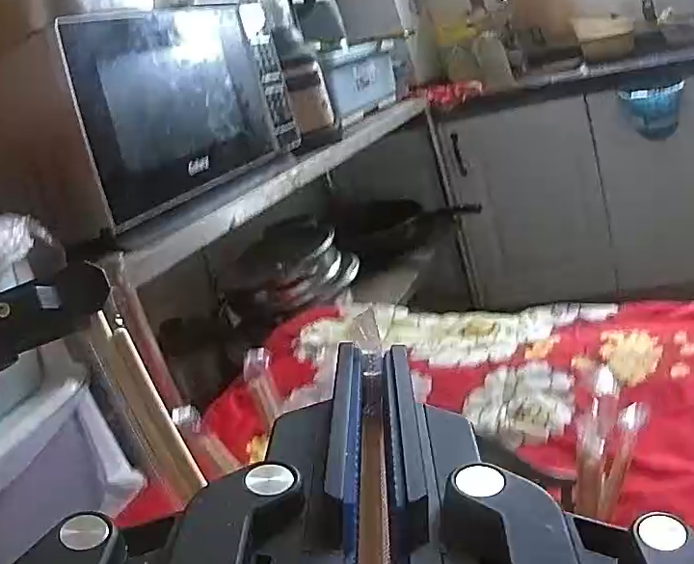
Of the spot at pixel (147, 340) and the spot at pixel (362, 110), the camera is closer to the spot at pixel (147, 340).
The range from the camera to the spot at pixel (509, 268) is 1.71 m.
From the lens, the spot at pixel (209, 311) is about 1.22 m away.
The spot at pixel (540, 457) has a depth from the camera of 0.45 m.
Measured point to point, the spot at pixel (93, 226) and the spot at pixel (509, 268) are 1.32 m apart.
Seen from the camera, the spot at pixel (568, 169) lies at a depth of 1.50 m.
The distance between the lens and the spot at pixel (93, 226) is 0.65 m.
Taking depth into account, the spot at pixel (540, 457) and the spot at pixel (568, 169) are 1.23 m apart.
